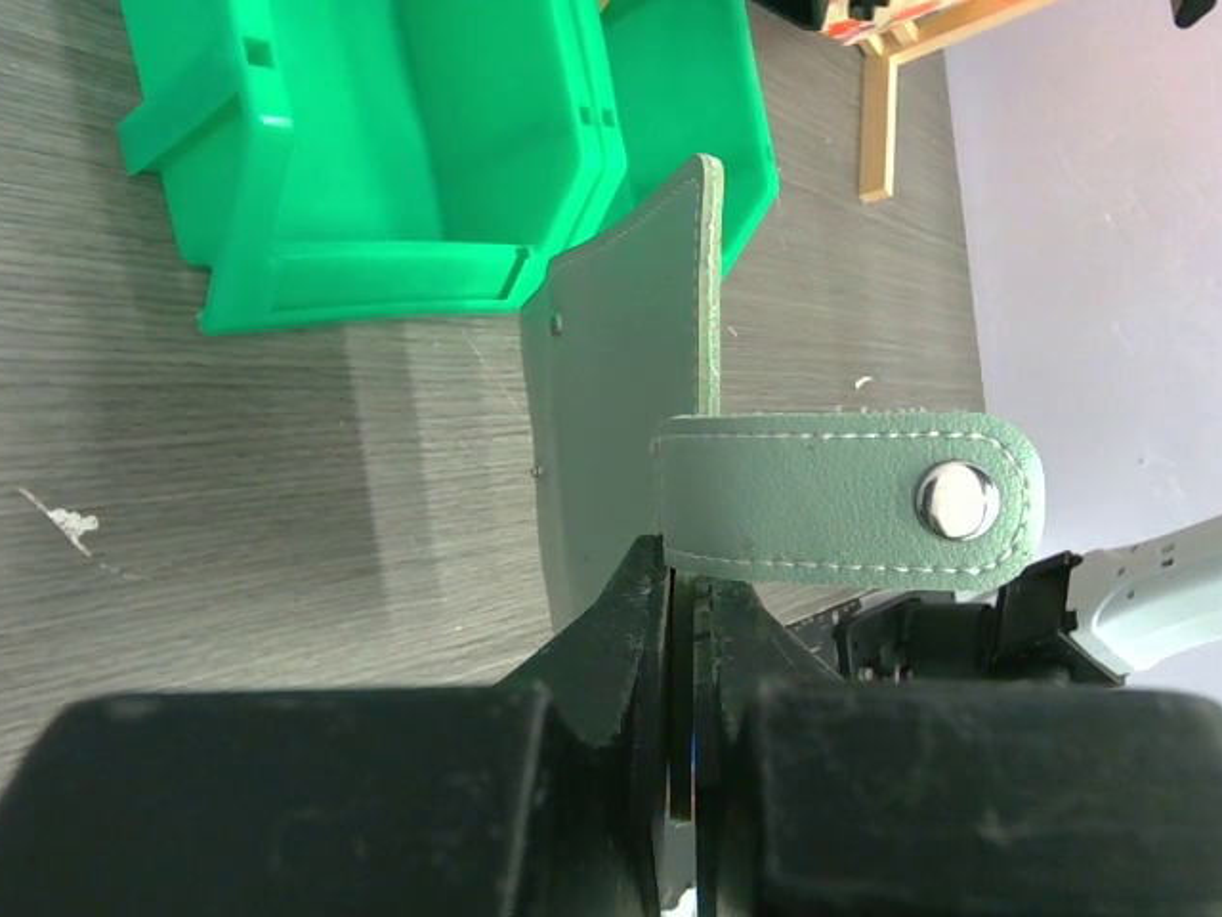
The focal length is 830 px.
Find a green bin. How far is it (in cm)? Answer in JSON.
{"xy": [379, 138], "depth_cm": 30.2}
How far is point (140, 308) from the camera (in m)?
0.24
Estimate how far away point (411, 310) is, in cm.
27.5
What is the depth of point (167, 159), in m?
0.23
